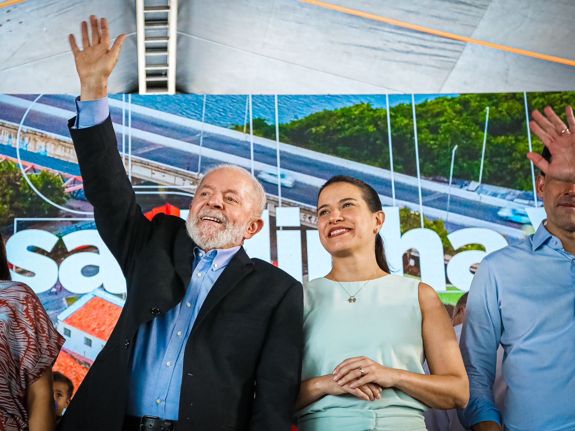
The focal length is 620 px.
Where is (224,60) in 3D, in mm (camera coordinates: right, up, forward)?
(-581, 1428, 5728)

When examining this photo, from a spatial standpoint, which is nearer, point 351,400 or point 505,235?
point 351,400

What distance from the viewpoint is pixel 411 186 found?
4.98m

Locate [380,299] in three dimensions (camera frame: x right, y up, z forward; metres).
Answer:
(0.33, -0.30, 2.19)

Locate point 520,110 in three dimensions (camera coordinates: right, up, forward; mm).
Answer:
(1934, 873, 5222)

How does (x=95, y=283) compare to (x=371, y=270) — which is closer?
(x=371, y=270)

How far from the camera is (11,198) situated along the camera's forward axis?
468 centimetres

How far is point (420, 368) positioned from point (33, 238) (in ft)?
11.4

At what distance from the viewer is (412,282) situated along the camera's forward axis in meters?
2.29

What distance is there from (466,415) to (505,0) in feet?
12.1

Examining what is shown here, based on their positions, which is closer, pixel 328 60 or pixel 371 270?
pixel 371 270

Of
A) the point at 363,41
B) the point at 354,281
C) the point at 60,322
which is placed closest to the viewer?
the point at 354,281

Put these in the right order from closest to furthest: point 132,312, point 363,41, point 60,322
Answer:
point 132,312 → point 60,322 → point 363,41

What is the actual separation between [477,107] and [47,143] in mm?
3503

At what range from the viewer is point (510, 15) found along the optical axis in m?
5.06

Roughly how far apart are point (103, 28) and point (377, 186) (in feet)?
10.6

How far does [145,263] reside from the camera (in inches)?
79.9

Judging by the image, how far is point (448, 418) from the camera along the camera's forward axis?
9.01 ft

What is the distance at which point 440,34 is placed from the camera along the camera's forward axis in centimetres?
527

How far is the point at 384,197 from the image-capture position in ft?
16.2

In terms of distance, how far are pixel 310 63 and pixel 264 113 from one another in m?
0.88

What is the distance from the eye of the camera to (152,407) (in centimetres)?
182

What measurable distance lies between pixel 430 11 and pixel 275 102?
1445 millimetres
